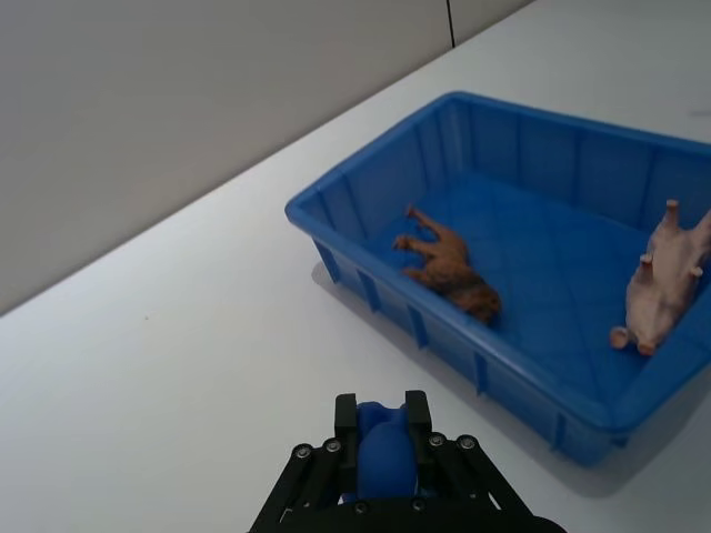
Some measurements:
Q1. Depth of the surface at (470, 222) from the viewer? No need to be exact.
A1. 0.34 metres

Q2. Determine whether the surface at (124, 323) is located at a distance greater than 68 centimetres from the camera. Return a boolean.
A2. false

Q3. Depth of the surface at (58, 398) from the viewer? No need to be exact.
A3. 0.33 metres

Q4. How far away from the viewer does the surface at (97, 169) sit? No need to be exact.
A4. 0.43 metres

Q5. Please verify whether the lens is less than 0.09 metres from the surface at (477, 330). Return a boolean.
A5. false

